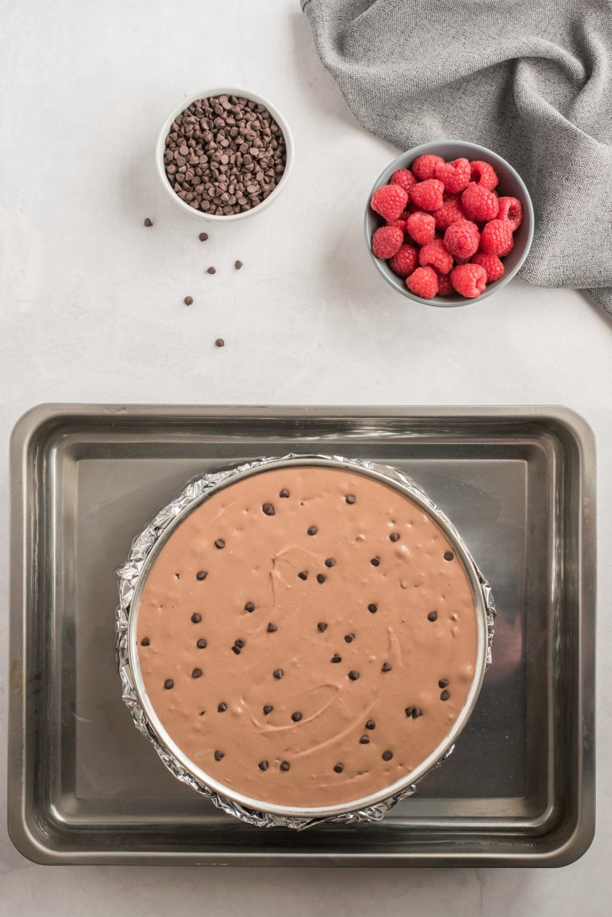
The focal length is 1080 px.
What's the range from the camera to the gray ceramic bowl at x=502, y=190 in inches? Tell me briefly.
It's roughly 29.2 in from the lens.

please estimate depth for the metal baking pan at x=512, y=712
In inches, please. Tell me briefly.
About 29.6 in from the camera.

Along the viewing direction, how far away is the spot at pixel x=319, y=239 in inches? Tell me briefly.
Approximately 30.1 in.

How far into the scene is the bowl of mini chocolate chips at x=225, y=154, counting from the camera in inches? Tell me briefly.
Roughly 29.0 in from the viewpoint.

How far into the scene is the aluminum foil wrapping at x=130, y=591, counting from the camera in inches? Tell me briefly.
I'd say 26.9 in.

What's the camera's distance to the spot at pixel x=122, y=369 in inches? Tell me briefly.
Depth: 29.8 in.

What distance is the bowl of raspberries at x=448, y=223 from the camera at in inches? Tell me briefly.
Roughly 28.4 in.

